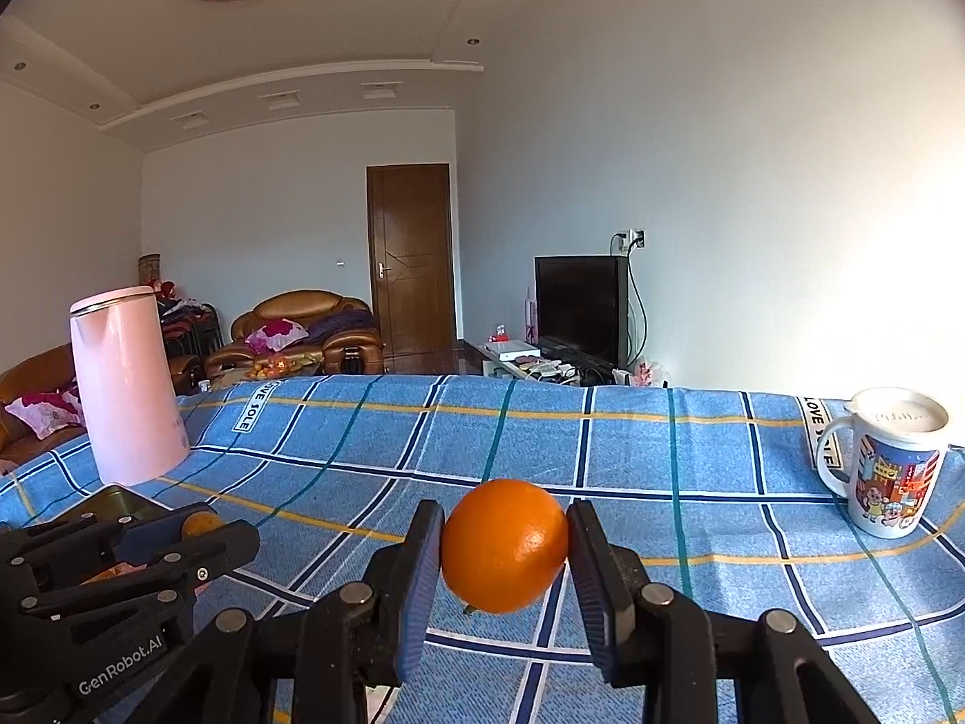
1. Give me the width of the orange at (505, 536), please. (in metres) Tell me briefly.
0.034 m or so.
